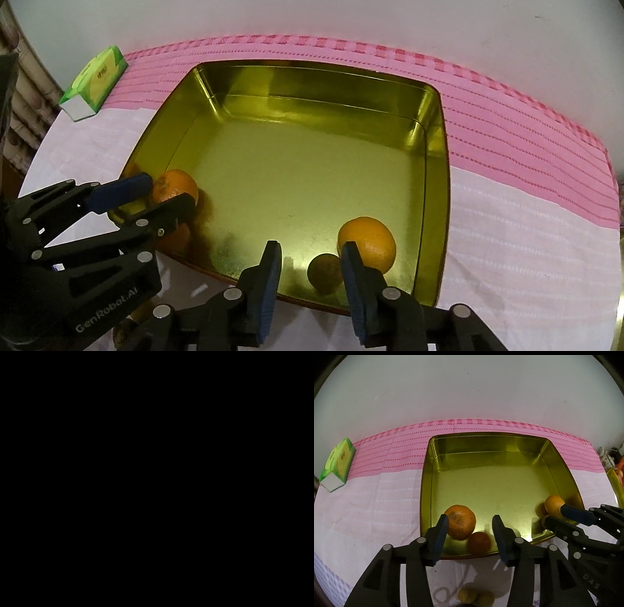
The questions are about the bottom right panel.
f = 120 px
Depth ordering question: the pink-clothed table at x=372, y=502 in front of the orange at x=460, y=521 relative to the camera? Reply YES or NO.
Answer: NO
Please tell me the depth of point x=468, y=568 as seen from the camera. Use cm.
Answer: It's about 12.9 cm away.
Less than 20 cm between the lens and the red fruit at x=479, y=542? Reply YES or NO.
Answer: YES
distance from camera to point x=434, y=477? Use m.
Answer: The camera is 0.193 m from point x=434, y=477.
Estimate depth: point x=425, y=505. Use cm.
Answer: That's 13.7 cm.
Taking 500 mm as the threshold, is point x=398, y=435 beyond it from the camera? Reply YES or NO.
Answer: NO
